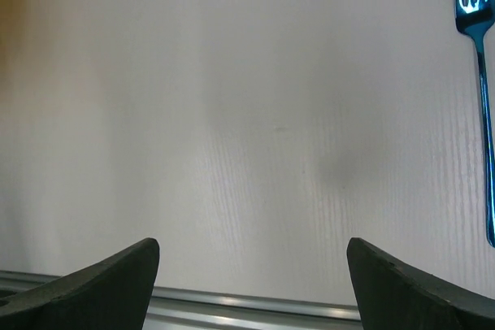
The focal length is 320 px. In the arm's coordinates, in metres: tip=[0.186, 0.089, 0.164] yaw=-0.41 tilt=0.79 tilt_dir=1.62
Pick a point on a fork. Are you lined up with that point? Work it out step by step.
Fork: pixel (475, 15)
Spot straight below the gripper: (323, 191)
Offset right in the picture ≈ 0.102 m
Offset up in the picture ≈ 0.134 m
Picture right, in the arm's axes = (cos(yaw), sin(yaw)) = (cos(-0.41), sin(-0.41)) = (0.917, -0.399)
Picture up, in the arm's axes = (-sin(yaw), cos(yaw)) = (0.399, 0.917)
Move = offset right × picture right + offset up × picture up = 0.102 × (0.917, -0.399) + 0.134 × (0.399, 0.917) = (0.147, 0.082) m
Target = tip + move = (0.186, 0.089) + (0.147, 0.082) = (0.333, 0.171) m
Distance to move = √(0.147² + 0.082²) = 0.168 m
Lined up (within 0.02 m)? 0.168 ≥ 0.02, so no
